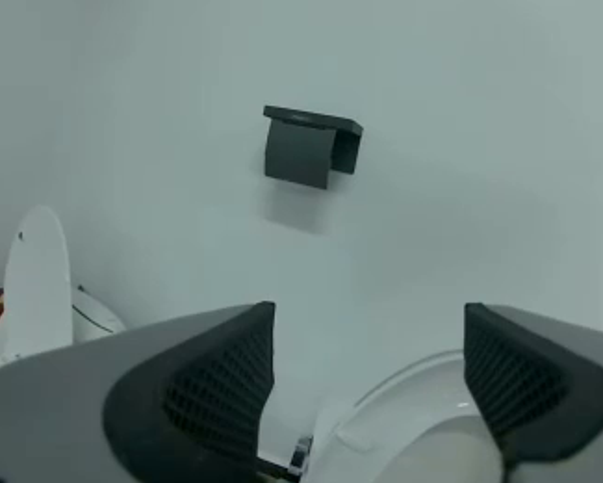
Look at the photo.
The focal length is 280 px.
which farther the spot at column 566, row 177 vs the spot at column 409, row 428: the spot at column 566, row 177
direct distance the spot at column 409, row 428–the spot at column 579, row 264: 0.48 metres
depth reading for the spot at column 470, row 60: 0.40 metres
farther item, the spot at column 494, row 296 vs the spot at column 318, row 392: the spot at column 318, row 392
